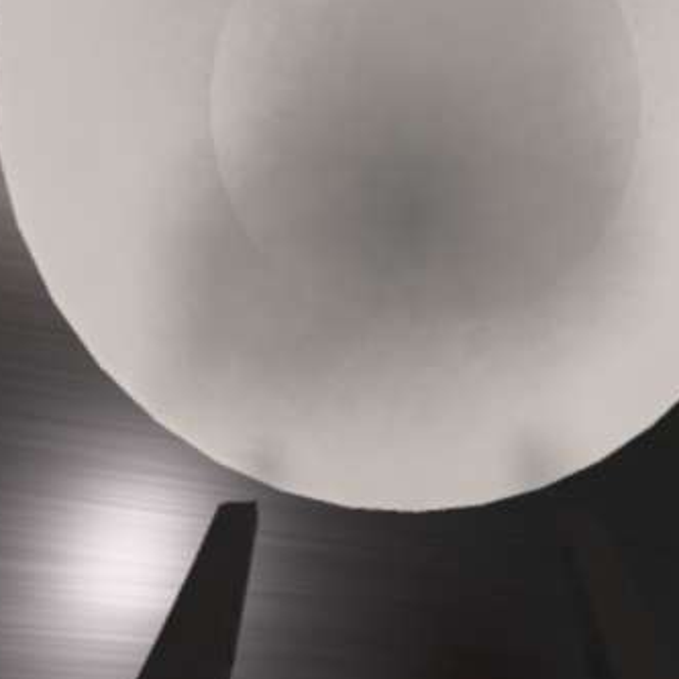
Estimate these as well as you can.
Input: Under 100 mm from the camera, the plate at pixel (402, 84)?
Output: nope
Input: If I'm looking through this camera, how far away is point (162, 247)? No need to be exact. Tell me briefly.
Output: Looking through the camera, point (162, 247) is about 164 mm away.
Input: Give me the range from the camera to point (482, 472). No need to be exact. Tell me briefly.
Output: Looking through the camera, point (482, 472) is about 188 mm away.
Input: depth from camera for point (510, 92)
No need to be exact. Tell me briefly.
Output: In camera coordinates, point (510, 92) has a depth of 175 mm.
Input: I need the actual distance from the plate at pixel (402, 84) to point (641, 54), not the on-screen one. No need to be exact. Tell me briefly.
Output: Straight-line distance, the plate at pixel (402, 84) to point (641, 54): 72 mm.
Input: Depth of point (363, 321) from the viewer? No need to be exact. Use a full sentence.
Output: From the look of it, point (363, 321) is 185 mm from the camera.
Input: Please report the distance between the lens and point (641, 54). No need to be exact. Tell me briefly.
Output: The z-distance from the camera to point (641, 54) is 177 mm.
